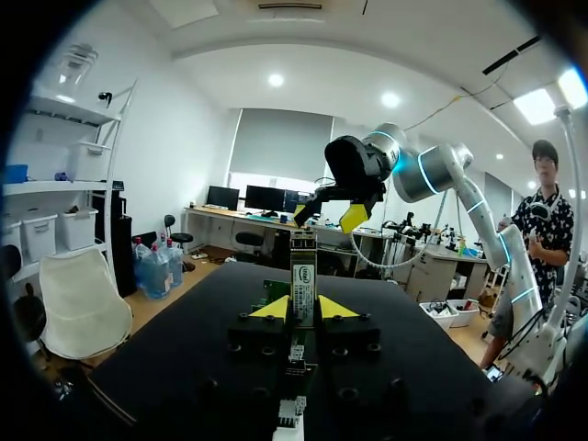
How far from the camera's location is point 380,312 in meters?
0.47

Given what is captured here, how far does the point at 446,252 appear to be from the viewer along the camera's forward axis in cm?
189.7

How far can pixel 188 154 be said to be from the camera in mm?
2321

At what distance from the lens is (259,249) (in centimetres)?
292.1

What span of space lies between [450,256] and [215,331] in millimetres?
2201

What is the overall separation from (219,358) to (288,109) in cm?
343.4

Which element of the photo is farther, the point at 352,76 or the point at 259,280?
the point at 352,76

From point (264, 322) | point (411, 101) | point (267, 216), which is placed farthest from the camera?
point (267, 216)

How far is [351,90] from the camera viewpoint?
1952 mm

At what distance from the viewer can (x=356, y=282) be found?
0.70 metres

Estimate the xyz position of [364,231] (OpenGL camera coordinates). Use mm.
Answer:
(862, -90, -2625)

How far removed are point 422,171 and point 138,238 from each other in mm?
2201

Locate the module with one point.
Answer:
[303,273]

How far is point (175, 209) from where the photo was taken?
7.481 feet

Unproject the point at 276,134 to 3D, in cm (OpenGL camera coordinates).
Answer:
(-45.2, 151.8, -299.1)

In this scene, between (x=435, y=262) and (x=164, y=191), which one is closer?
(x=435, y=262)

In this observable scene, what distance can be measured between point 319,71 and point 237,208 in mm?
2454

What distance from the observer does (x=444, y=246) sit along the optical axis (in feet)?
7.73
